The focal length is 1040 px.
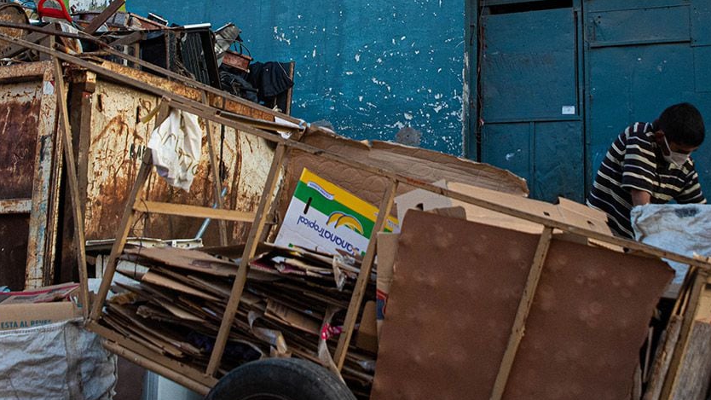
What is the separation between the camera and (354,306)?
11.7ft

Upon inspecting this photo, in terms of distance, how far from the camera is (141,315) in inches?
162

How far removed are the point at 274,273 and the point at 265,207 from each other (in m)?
0.24

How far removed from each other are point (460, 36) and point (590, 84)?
3.66 feet

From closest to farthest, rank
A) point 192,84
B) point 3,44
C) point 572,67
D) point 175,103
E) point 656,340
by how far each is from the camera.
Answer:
1. point 656,340
2. point 175,103
3. point 192,84
4. point 3,44
5. point 572,67

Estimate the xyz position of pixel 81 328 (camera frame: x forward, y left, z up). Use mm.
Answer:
(4888, 1260, -587)

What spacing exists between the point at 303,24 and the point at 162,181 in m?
2.86

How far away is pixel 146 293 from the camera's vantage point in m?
4.09

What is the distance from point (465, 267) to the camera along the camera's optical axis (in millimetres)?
3392

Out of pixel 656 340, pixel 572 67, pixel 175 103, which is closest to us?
pixel 656 340

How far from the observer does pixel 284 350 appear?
11.9ft

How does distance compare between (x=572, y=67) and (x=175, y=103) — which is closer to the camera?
(x=175, y=103)

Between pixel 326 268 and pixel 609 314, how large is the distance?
3.48ft

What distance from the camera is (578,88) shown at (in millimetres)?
8122

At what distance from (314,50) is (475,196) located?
5674 millimetres

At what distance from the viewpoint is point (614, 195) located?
533 cm

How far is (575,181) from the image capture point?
806cm

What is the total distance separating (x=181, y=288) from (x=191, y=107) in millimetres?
683

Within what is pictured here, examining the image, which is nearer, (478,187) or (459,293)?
(459,293)

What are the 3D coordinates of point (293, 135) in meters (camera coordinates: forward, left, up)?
(4.22, 0.25, 0.27)

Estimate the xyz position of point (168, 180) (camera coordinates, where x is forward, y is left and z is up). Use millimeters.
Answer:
(4158, 742, 82)

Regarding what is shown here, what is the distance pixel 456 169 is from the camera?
4.56 meters

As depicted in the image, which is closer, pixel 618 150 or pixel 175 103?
pixel 175 103
